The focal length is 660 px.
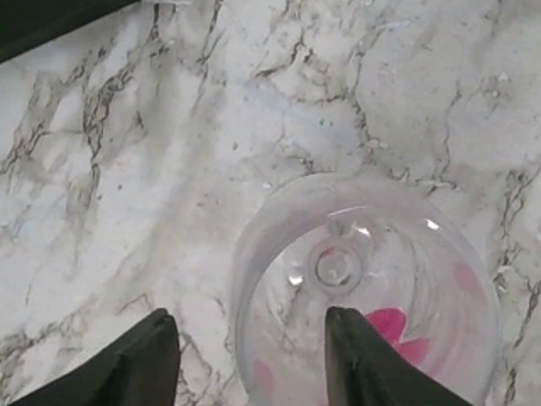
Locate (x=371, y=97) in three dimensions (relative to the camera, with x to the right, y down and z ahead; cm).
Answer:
(4.7, -4.9, 31.3)

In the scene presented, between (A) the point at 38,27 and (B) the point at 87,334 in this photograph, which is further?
(B) the point at 87,334

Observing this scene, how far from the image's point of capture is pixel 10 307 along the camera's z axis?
0.323 meters

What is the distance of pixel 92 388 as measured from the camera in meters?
0.095

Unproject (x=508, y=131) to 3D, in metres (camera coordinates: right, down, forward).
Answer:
(0.112, -0.034, 0.312)

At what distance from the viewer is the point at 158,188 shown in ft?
1.045

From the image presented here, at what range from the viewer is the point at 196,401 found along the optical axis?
322 millimetres

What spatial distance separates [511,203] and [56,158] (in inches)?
8.58

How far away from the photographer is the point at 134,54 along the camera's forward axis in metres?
0.316

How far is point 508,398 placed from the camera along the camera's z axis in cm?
31.8

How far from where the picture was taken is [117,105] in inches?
12.49

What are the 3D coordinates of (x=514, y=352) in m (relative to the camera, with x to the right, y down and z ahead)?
(0.119, 0.073, 0.317)

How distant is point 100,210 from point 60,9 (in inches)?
3.64

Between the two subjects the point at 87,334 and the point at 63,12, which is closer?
the point at 63,12

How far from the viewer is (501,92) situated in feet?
1.022

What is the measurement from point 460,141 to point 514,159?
2.7 centimetres

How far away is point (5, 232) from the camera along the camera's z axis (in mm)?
322

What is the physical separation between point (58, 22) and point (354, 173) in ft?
0.495

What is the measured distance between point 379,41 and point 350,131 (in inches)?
1.71

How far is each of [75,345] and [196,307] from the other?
6.3cm
